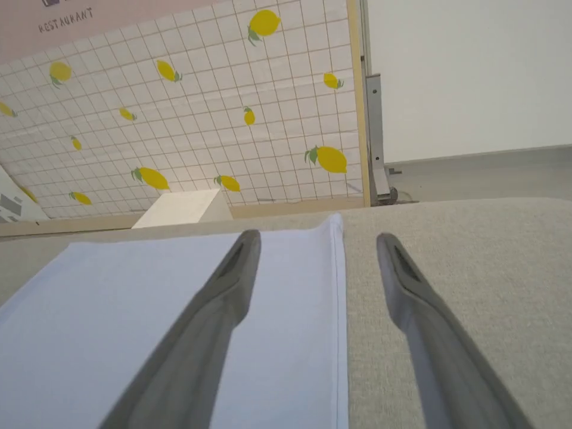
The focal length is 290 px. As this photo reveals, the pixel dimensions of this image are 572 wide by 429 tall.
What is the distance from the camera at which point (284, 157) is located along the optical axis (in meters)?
0.87

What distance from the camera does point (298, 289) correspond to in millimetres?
286

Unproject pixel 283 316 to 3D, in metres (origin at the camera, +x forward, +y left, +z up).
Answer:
(0.263, 0.001, -0.091)

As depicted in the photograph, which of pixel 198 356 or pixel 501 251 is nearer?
pixel 198 356

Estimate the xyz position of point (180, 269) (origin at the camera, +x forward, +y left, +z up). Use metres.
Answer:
(0.348, 0.121, -0.064)

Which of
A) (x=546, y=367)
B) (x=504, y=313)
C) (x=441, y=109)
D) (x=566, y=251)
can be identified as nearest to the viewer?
(x=546, y=367)

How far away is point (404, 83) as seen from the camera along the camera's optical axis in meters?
0.86

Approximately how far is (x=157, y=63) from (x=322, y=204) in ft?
1.96

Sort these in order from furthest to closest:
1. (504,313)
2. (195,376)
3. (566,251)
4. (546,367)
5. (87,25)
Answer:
1. (87,25)
2. (566,251)
3. (504,313)
4. (546,367)
5. (195,376)

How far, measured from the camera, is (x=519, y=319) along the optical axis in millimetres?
216

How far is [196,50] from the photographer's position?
735 millimetres

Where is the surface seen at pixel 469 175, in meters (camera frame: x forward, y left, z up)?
(0.996, -0.655, 0.139)

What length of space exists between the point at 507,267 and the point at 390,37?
0.78 meters

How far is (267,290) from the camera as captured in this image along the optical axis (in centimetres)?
29.3

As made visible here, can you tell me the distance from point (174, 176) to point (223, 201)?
0.572 feet

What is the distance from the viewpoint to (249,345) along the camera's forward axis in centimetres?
24.7

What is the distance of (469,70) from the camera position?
80.7cm

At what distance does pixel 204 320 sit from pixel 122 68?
927mm

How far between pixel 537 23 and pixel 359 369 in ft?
3.30

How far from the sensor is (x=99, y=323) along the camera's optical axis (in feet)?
0.99

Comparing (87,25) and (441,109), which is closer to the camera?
(87,25)

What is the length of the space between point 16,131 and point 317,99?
985 mm

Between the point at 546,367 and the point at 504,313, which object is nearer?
the point at 546,367
